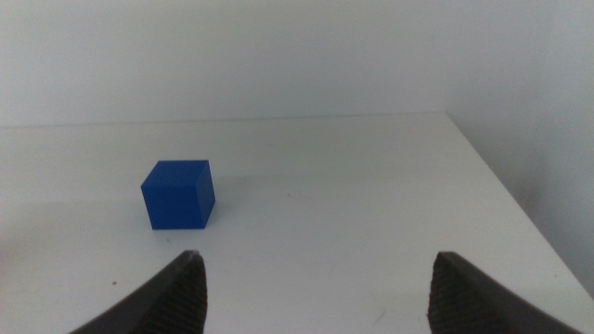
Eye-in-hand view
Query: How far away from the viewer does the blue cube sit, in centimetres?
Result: 39.1
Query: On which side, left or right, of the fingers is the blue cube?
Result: left
